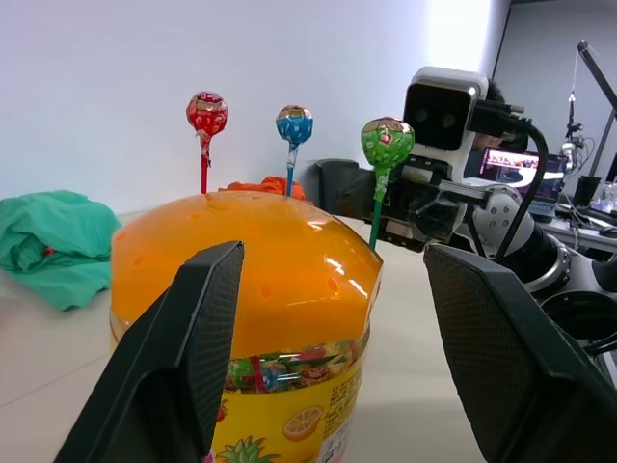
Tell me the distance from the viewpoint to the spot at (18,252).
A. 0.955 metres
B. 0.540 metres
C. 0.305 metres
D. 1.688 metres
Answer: B
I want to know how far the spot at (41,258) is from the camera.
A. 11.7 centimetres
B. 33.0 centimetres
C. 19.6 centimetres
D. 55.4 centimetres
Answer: D
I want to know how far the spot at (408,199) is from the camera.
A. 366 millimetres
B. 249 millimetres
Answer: B
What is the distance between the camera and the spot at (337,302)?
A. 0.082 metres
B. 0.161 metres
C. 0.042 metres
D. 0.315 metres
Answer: B
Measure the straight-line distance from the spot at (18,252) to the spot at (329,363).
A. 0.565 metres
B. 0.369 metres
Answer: A
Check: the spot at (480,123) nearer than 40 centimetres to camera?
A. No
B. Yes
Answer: B
